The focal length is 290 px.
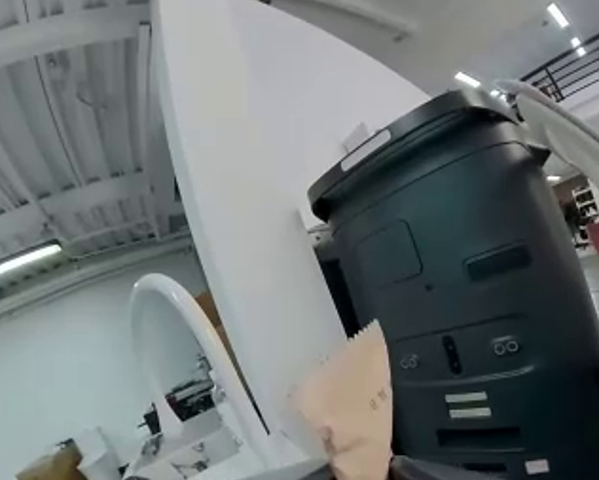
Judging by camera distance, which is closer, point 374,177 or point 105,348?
point 374,177

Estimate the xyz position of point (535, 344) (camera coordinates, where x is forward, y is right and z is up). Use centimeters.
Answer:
(38.6, 42.7, -17.0)

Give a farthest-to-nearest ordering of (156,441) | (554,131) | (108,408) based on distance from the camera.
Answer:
(108,408), (156,441), (554,131)

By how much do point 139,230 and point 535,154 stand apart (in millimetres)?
4111

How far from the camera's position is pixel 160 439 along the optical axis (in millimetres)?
997

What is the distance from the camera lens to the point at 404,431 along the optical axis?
593 mm

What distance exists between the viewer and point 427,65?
210.71 inches

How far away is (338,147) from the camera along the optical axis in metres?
2.085

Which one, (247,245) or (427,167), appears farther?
(247,245)

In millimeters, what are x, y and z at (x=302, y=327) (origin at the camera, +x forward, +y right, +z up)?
(645, 2, -197)

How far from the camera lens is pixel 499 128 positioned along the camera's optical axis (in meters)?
0.467

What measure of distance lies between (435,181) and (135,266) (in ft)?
13.796

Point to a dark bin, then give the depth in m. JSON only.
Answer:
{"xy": [471, 300], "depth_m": 0.472}

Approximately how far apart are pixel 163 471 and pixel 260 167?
0.862 metres

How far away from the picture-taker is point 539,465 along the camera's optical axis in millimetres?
338

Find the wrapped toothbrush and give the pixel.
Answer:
(351,405)

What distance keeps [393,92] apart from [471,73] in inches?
153.26

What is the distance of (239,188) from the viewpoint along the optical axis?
719mm

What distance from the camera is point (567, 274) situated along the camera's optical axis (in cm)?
37.9
